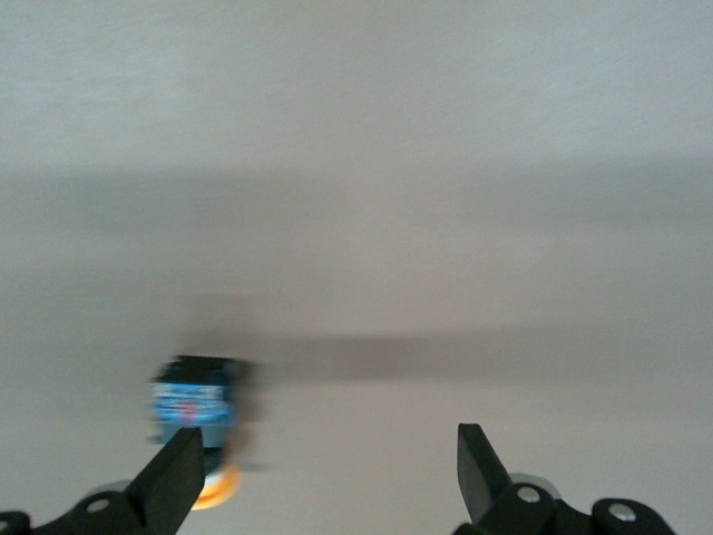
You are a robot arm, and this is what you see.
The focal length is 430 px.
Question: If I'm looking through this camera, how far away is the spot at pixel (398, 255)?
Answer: 219 mm.

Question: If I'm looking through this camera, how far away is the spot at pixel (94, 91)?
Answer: 196 mm.

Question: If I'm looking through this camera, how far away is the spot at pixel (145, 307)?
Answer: 231 mm.

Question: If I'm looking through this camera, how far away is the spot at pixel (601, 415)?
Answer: 248 mm.

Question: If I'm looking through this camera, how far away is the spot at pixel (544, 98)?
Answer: 194 mm.

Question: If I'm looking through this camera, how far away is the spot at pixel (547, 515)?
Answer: 97 mm.

